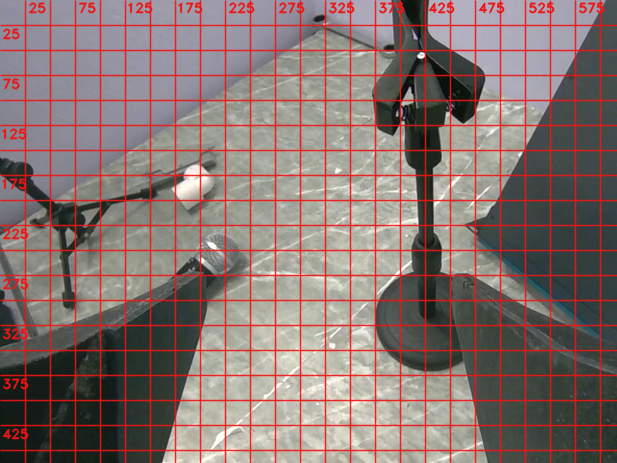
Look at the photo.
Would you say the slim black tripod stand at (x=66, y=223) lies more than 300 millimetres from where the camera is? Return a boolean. True
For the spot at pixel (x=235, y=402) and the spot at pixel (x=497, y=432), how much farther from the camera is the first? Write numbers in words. Three hundred thirty-eight millimetres
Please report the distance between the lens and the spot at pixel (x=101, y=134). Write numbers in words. Seven hundred forty-two millimetres
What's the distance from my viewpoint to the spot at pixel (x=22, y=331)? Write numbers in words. Five hundred fifty-seven millimetres
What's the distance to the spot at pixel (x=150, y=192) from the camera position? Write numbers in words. Six hundred forty-eight millimetres
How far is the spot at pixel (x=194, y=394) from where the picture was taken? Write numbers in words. Four hundred fifty-five millimetres
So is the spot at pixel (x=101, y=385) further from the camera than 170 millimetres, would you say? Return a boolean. False
